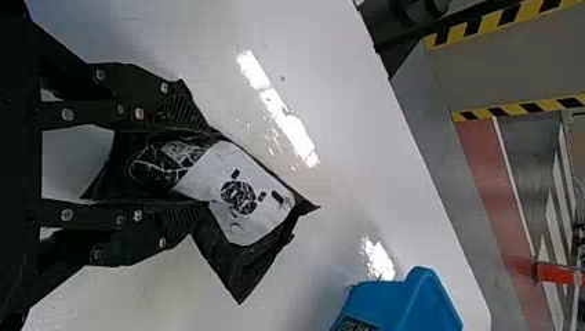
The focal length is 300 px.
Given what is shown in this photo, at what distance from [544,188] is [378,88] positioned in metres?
4.253

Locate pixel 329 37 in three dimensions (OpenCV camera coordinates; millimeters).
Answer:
(34, -118, 276)

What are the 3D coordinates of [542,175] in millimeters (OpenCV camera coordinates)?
(2912, 134, 3443)

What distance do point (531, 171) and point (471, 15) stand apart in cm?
281.2

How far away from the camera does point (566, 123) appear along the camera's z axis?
4223mm

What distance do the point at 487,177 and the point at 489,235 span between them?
1.565 ft

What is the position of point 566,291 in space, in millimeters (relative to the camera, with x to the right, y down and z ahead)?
(3554, 1659, 3856)

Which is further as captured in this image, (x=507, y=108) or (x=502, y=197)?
(x=502, y=197)

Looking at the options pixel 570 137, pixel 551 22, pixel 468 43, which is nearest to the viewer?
pixel 551 22

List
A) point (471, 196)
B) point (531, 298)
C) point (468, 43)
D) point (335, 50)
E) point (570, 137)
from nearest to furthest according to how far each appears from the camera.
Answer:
point (335, 50), point (468, 43), point (471, 196), point (531, 298), point (570, 137)

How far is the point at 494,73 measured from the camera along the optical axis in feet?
6.399

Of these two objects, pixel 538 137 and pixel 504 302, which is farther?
pixel 538 137

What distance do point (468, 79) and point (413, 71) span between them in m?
0.591

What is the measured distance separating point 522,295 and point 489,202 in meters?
1.243

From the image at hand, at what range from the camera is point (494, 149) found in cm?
254.4

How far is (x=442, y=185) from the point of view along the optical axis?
1.976 metres

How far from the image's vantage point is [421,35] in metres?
1.323

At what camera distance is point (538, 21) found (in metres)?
1.649

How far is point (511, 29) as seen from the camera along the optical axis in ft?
5.727

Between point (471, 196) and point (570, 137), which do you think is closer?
point (471, 196)

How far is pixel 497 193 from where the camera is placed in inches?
100.90

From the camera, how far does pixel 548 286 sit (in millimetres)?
3448

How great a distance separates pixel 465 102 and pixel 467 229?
3.078 ft
